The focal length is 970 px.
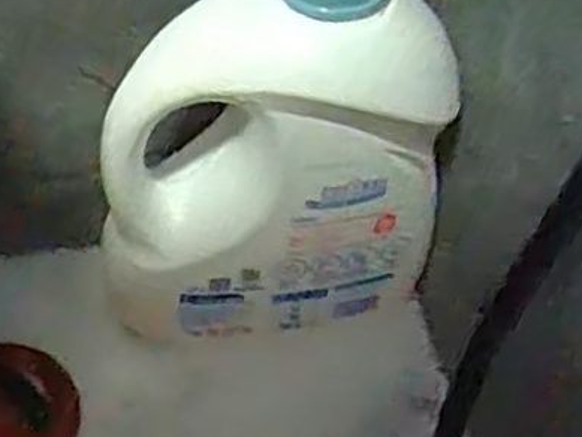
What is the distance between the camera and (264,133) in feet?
1.709

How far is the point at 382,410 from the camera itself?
2.042ft

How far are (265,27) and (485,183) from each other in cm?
16.6

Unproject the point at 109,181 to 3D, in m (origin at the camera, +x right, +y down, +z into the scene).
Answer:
(-0.107, -0.022, 0.571)

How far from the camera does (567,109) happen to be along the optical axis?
1.729 ft

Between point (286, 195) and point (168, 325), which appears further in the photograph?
point (168, 325)

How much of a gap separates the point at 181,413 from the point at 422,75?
264 mm

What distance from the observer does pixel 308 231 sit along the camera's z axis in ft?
1.878

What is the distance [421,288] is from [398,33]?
0.193 metres

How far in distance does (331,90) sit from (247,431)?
235 mm

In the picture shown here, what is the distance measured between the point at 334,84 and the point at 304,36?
1.20 inches

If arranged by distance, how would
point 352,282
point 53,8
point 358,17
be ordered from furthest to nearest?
point 352,282, point 53,8, point 358,17

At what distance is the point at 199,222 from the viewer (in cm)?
57.2

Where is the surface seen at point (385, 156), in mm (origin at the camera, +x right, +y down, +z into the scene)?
(52, -34, 546)

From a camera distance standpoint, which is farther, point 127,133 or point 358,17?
point 127,133

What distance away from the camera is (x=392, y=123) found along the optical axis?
52.8cm

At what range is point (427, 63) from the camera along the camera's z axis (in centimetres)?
52.7

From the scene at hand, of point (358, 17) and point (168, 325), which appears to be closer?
point (358, 17)

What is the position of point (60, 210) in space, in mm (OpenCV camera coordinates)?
(-152, -5, 636)

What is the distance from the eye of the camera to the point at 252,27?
50.7 cm

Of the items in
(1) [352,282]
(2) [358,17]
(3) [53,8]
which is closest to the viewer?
(2) [358,17]

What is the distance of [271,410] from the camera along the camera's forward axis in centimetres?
62.9

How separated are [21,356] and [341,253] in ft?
0.706
